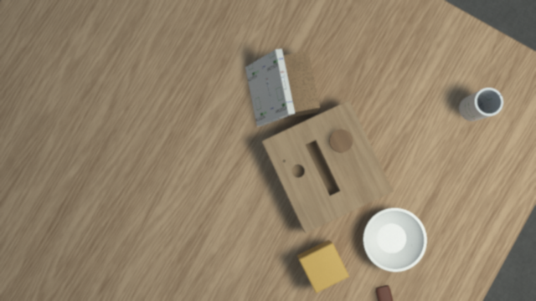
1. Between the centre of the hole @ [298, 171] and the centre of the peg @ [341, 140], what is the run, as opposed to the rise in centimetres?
7 centimetres
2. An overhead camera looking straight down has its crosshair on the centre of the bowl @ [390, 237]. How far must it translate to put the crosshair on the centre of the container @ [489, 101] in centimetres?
22 centimetres
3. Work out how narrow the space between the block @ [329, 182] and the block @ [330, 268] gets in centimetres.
3 centimetres
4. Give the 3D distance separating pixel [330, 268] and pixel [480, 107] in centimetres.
32 centimetres
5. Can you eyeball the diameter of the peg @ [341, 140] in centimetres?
3 centimetres
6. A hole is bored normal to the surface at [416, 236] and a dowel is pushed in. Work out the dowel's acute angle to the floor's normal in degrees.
50 degrees
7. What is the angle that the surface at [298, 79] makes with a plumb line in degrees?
90 degrees
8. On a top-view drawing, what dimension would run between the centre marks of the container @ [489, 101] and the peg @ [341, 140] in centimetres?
20 centimetres
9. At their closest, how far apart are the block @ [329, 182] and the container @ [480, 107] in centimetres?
14 centimetres
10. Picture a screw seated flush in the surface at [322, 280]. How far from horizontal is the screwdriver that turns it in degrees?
90 degrees
